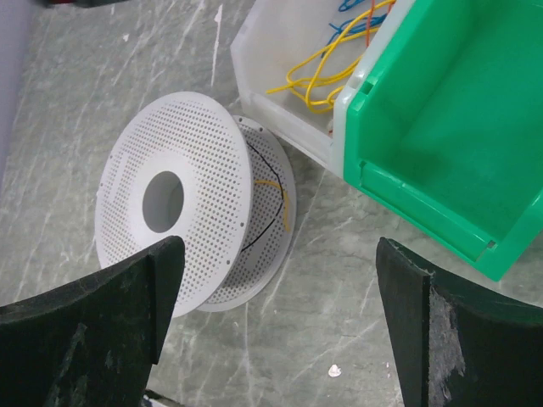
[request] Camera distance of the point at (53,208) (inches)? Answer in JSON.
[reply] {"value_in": 22.6}
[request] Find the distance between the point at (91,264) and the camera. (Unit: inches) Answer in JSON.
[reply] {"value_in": 19.6}
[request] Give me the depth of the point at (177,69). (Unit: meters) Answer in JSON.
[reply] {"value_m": 0.449}
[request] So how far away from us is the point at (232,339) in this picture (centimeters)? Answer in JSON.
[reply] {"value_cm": 34.6}
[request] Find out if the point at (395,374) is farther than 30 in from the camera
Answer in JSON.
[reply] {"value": false}
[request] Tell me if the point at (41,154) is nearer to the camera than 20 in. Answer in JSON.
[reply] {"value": false}
